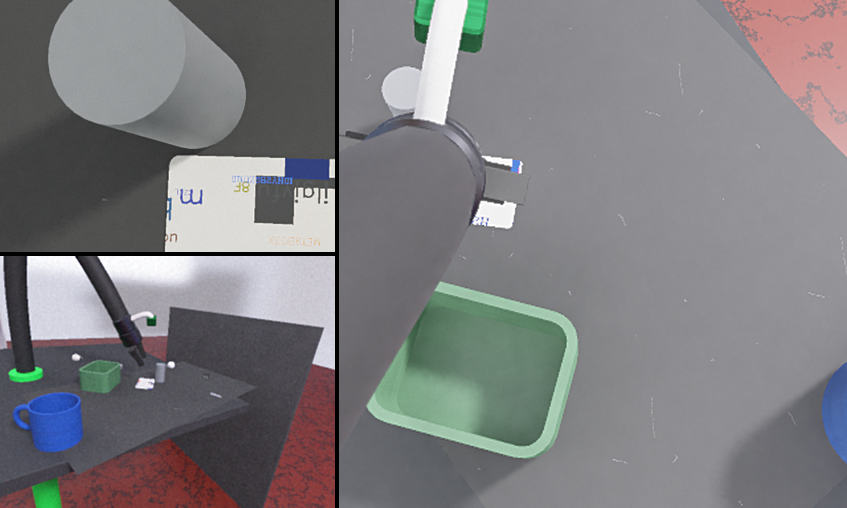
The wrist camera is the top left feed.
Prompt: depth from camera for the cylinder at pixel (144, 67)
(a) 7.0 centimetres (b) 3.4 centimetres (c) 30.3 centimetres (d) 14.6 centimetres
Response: (d) 14.6 centimetres

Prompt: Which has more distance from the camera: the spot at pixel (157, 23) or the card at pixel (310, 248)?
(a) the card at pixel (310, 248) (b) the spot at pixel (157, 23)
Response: (a) the card at pixel (310, 248)

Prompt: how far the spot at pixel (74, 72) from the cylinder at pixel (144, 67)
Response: 1.6 centimetres

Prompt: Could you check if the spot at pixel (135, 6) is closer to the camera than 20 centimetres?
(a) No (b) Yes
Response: (b) Yes

